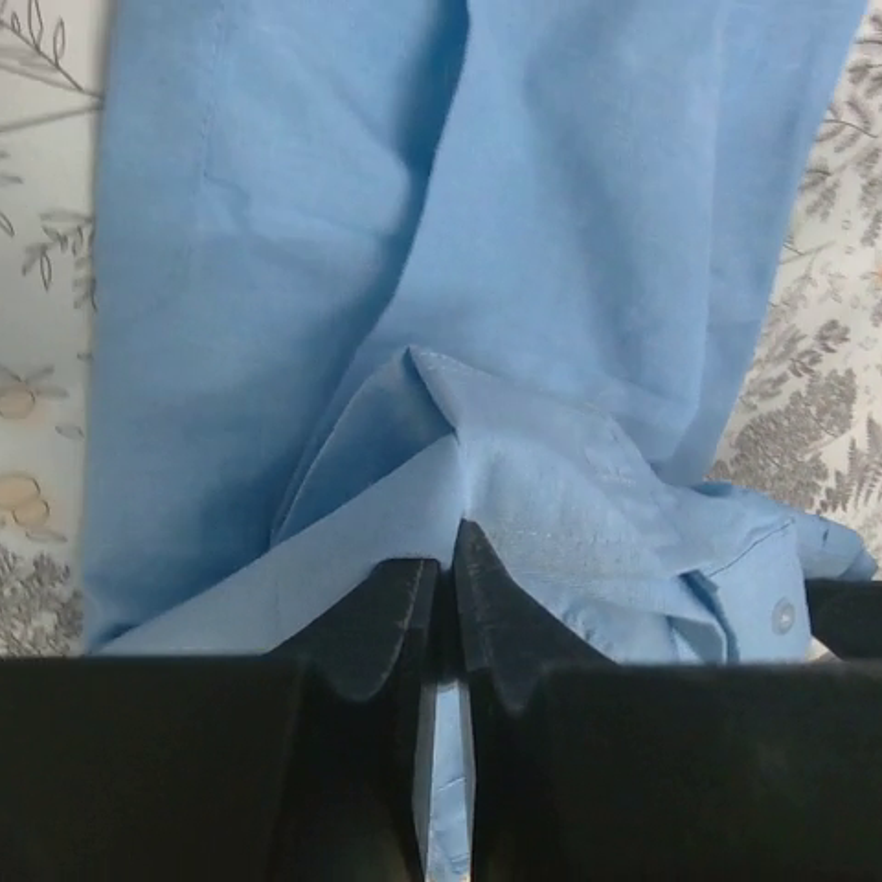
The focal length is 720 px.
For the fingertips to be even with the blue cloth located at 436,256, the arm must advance 9.6 cm.
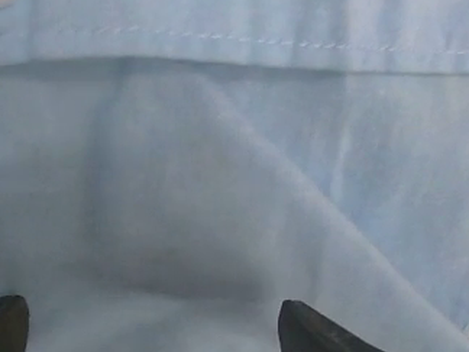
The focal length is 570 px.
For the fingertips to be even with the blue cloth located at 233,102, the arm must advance 2.9 cm.
